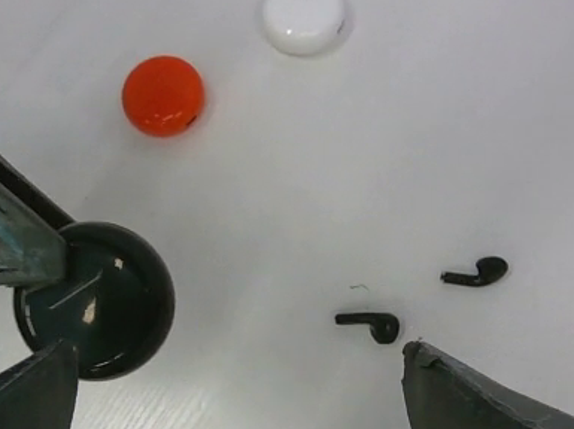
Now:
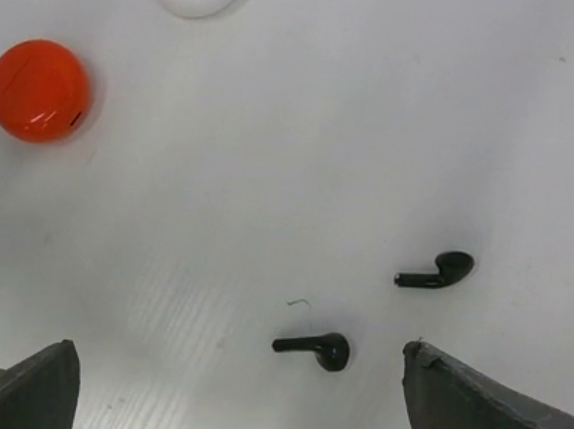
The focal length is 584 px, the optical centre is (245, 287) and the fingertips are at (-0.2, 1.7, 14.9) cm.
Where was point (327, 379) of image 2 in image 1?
[378, 348]
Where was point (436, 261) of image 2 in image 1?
[477, 264]
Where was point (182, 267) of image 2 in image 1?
[264, 248]
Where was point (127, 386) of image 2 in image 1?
[207, 340]
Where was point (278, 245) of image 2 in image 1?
[346, 239]
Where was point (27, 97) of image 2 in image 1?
[154, 99]
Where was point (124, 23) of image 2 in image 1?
[237, 52]
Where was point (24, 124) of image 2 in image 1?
[149, 119]
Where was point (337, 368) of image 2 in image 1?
[388, 341]
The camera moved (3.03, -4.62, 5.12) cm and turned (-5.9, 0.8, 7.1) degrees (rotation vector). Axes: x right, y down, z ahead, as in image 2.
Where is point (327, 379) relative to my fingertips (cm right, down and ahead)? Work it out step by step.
Match in image 1: (378, 348)
Lens distortion: small
Corrected for the turn = (378, 348) rotated by (5.9, -0.8, -7.1) degrees = (372, 271)
Parallax in y = 271 - 379 = -108 px
Pixels from centre = 271 - 287 = -16 px
Depth = (focal length * move down - pixels from centre * move ahead) / parallax = (584 * (-4.62) - (-16) * 5.12) / (-108) = (-2698.08 - (-81.92)) / (-108) = -2616.16 / (-108) = 24.2 cm
Right of the camera = (x - centre x) * depth / focal length = (327 - 245) * 24.2 / 584 = 3.4 cm
Down from the camera = (y - centre y) * depth / focal length = (379 - 287) * 24.2 / 584 = 3.8 cm
Offset = (right, down, depth) - fingertips = (3.4, 3.8, 24.2) - (-0.2, 1.7, 14.9) = (3.6, 2.1, 9.3) cm
Between the fingers? no
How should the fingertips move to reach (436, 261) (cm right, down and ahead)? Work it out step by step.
Match in image 1: (477, 264)
Lens distortion: small
Corrected for the turn = (477, 264) rotated by (5.9, -0.8, -7.1) degrees = (462, 175)
Parallax in y = 175 - 261 = -86 px
Pixels from centre = 175 - 287 = -112 px
Depth = (focal length * move down - pixels from centre * move ahead) / parallax = (584 * (-4.62) - (-112) * 5.12) / (-86) = (-2698.08 - (-573.44)) / (-86) = -2124.64 / (-86) = 24.7 cm
Right of the camera = (x - centre x) * depth / focal length = (436 - 245) * 24.7 / 584 = 8.1 cm
Down from the camera = (y - centre y) * depth / focal length = (261 - 287) * 24.7 / 584 = -1.1 cm
Offset = (right, down, depth) - fingertips = (8.1, -1.1, 24.7) - (-0.2, 1.7, 14.9) = (8.3, -2.8, 9.8) cm
Between the fingers? no
